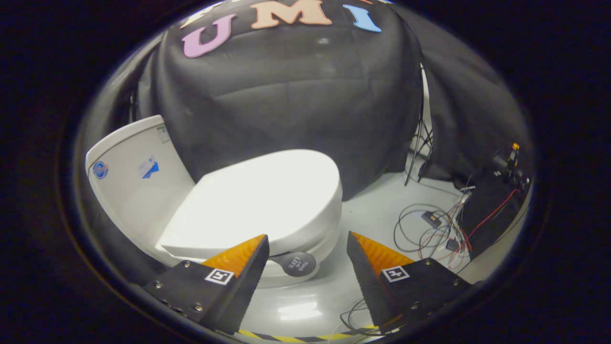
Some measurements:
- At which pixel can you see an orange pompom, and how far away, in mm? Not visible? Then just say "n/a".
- n/a
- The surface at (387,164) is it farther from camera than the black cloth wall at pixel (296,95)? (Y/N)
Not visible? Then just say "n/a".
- Y
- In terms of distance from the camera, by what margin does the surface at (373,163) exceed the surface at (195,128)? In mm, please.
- Just about 201 mm.
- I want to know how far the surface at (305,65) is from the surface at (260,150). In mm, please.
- Looks like 455 mm.
